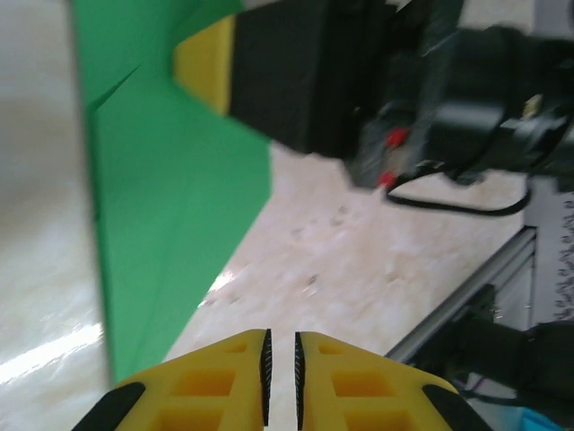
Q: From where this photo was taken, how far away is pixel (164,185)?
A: 162 mm
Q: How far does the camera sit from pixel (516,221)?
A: 526 mm
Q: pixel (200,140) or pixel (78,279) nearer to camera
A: pixel (78,279)
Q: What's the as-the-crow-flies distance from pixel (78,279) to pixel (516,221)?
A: 582 mm
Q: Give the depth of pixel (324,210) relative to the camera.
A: 237 mm
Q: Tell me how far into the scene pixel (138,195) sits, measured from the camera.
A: 155 mm
